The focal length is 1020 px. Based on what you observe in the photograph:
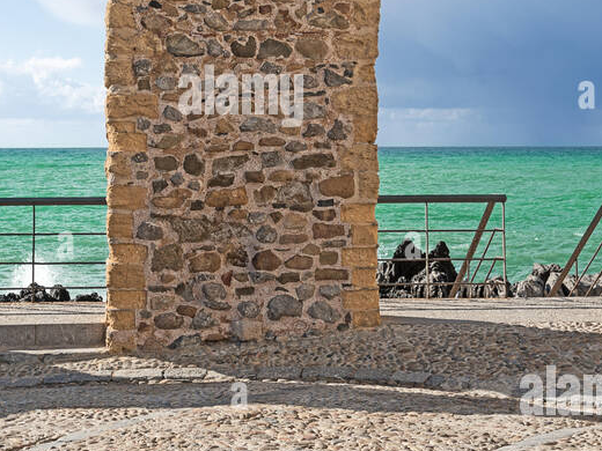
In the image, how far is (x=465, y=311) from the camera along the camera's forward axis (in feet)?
30.3

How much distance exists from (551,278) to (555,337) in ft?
20.1

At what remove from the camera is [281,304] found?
7727mm

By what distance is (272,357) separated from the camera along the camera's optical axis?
7.32 meters

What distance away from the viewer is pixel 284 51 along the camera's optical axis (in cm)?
768

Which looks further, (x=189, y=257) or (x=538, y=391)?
(x=189, y=257)

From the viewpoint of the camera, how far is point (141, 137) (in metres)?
7.51

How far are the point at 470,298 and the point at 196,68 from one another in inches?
176

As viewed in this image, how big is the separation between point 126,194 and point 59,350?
1267 mm

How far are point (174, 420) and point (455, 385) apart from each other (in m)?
2.06

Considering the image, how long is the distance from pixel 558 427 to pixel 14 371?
364 centimetres

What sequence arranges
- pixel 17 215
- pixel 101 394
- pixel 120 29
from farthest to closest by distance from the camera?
pixel 17 215 → pixel 120 29 → pixel 101 394

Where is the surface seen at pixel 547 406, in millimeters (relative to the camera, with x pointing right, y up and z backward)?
(1400, -1027, -6001)

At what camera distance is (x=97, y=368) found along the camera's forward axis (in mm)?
7022

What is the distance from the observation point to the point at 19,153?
69.2 m

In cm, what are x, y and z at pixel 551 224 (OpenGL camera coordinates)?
(788, 6, -3268)

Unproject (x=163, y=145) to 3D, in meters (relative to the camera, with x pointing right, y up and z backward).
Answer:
(-1.03, 0.61, -7.54)

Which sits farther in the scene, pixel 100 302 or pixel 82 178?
pixel 82 178

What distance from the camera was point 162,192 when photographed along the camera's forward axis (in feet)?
24.8

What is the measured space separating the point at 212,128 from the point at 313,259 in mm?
1250

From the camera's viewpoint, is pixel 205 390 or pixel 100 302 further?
pixel 100 302

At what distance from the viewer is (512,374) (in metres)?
6.75

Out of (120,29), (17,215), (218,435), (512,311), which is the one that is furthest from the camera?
(17,215)
